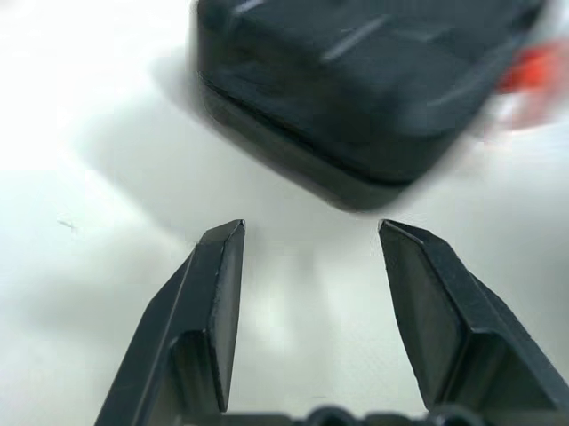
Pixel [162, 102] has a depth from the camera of 19.4 centimeters.
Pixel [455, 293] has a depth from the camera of 6.5 centimeters.
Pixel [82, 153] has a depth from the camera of 17.5 centimeters.
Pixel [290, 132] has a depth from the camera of 16.6 centimeters.
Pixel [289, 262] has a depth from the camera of 15.8 centimeters.
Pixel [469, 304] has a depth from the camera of 6.3 centimeters.
